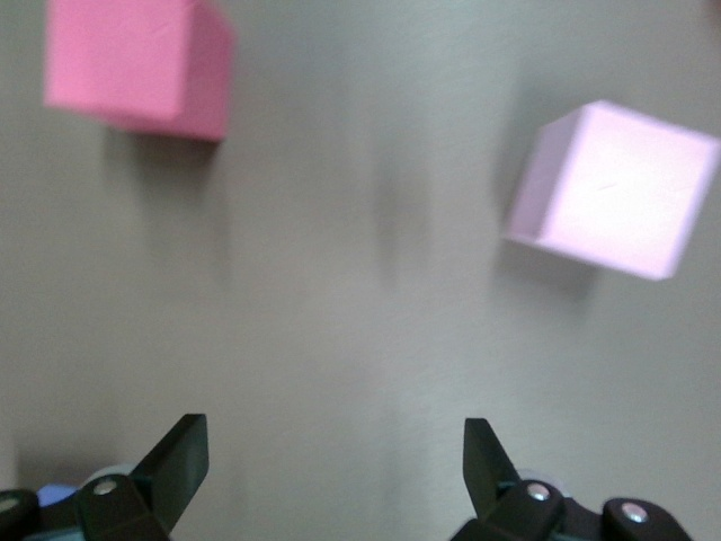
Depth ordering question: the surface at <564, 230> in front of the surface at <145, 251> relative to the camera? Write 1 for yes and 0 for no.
1

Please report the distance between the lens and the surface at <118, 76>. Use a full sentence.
In this image, the depth of the surface at <118, 76> is roughly 18.7 cm.

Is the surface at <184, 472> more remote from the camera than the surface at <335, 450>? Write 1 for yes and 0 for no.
0

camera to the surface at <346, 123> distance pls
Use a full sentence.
The surface at <346, 123> appears at a camera distance of 24.7 cm.

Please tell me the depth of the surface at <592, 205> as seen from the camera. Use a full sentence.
The distance between the lens and the surface at <592, 205> is 19.3 cm.

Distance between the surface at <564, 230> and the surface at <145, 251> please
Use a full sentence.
The segment joining the surface at <564, 230> and the surface at <145, 251> has a length of 23.0 cm.

